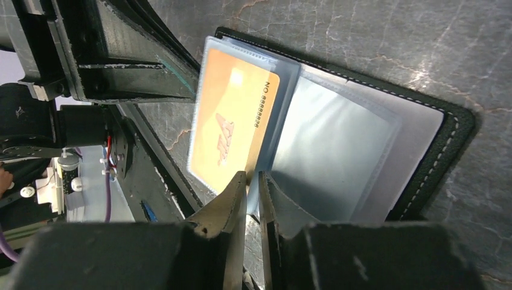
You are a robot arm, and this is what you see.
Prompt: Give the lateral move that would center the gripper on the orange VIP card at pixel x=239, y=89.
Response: It comes to 0.7 cm left.

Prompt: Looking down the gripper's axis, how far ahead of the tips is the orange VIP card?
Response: The orange VIP card: 3.1 cm.

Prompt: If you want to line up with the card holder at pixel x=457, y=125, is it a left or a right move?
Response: Right, judging by the image.

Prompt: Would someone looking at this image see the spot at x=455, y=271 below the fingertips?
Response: Yes.

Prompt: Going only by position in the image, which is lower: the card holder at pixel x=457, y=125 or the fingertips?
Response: In the image, the fingertips appear lower than the card holder at pixel x=457, y=125.

